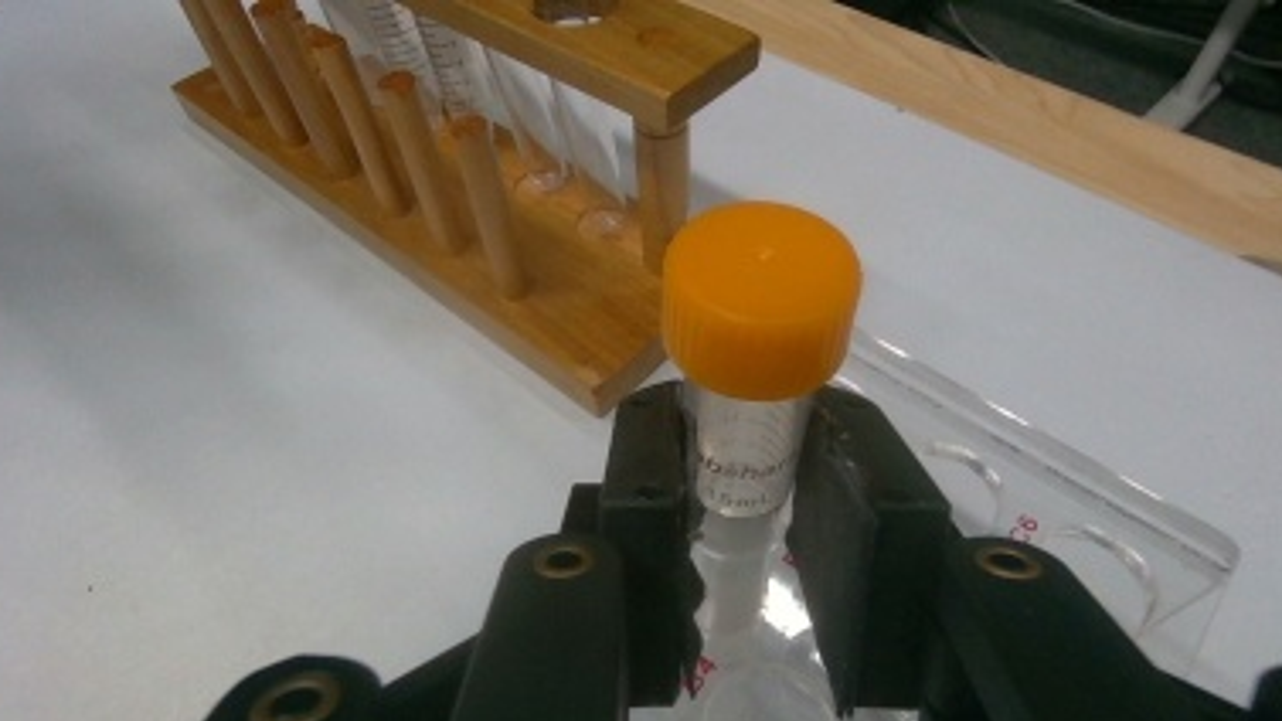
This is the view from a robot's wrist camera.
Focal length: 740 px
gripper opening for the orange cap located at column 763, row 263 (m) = 0.016
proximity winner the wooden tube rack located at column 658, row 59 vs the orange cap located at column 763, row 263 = orange cap
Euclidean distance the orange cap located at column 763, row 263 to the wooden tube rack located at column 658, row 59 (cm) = 12.4
